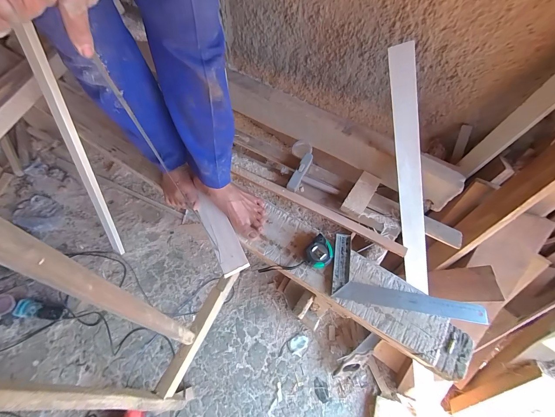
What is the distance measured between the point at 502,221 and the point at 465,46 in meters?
0.502

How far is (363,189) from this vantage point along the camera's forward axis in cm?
83.1

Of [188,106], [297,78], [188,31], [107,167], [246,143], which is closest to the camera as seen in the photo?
[188,31]

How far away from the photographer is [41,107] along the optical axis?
942mm

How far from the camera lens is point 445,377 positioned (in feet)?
1.945

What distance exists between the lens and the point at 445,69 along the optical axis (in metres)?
0.782

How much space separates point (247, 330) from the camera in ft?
3.937

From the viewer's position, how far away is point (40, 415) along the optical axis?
101.1cm

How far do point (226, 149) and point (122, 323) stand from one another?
3.458 ft

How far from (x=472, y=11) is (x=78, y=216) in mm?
1875

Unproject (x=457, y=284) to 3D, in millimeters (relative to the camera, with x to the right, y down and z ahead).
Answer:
(611, 258, 877)

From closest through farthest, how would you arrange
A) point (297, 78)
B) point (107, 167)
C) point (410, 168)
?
point (410, 168) < point (297, 78) < point (107, 167)

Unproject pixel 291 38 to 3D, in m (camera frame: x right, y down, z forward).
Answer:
(0.052, -0.628, 0.957)

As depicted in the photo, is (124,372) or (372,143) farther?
(124,372)

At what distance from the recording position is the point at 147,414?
976mm

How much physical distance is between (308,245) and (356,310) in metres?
0.184

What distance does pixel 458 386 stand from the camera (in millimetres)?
1002

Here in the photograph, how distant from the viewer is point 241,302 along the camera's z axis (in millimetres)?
1253

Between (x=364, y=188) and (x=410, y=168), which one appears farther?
(x=364, y=188)

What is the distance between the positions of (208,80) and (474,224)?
861 mm

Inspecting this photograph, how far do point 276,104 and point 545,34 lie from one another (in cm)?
70.0

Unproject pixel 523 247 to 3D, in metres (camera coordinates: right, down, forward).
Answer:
(0.795, 0.125, 0.836)
